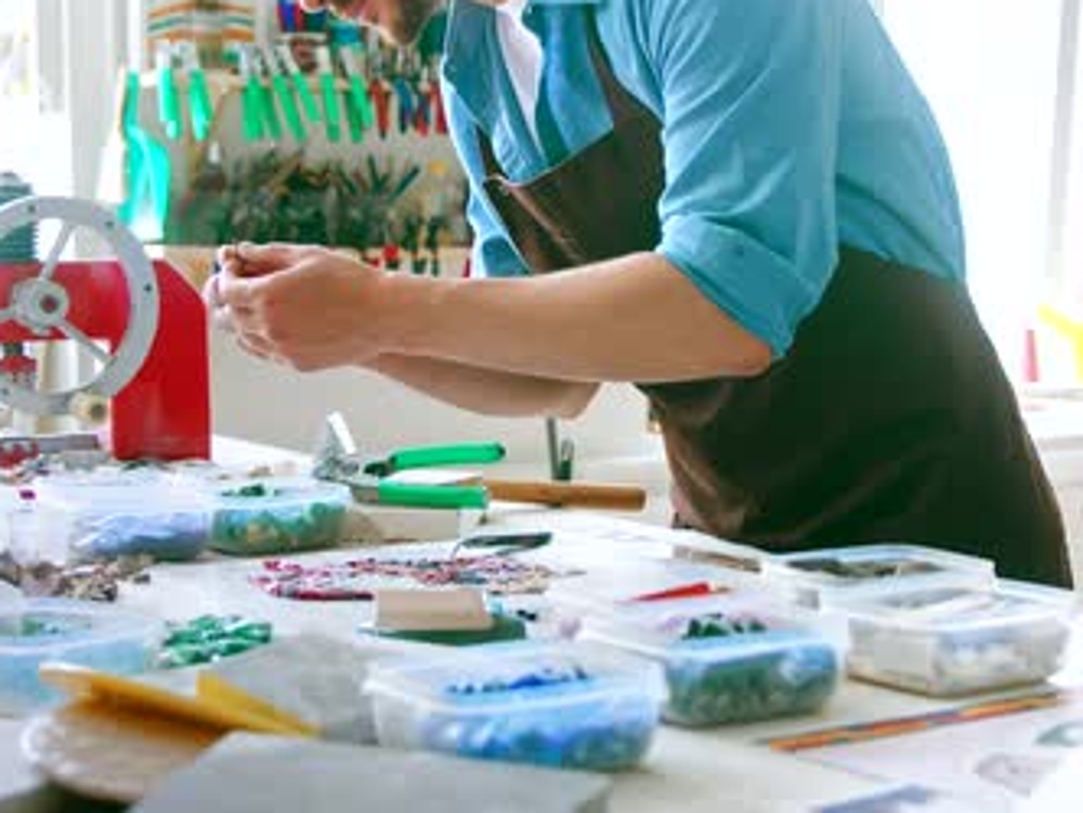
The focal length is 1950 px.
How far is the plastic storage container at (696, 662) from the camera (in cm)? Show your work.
Opposite edges: (580, 636), (829, 622)
Actual span parallel to the image plane ~ 13.5 cm
Apparent span = sqrt((829 - 580)**2 + (636 - 622)**2) = 249 px
Distance = focal length * actual span / apparent span = 1950 * 13.5 / 249 = 105.7 cm
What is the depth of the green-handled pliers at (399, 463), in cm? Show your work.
Opposite edges: (315, 461), (490, 493)
Actual span parallel to the image plane ~ 17.5 cm
Apparent span = sqrt((490 - 315)**2 + (493 - 461)**2) = 178 px
Distance = focal length * actual span / apparent span = 1950 * 17.5 / 178 = 191.7 cm
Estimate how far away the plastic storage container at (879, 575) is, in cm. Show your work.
Opposite edges: (770, 584), (988, 561)
Actual span parallel to the image plane ~ 14.9 cm
Apparent span = sqrt((988 - 770)**2 + (584 - 561)**2) = 219 px
Distance = focal length * actual span / apparent span = 1950 * 14.9 / 219 = 132.7 cm
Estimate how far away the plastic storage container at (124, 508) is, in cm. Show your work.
Opposite edges: (37, 507), (213, 509)
Actual span parallel to the image plane ~ 14.1 cm
Apparent span = sqrt((213 - 37)**2 + (509 - 507)**2) = 176 px
Distance = focal length * actual span / apparent span = 1950 * 14.1 / 176 = 156.2 cm
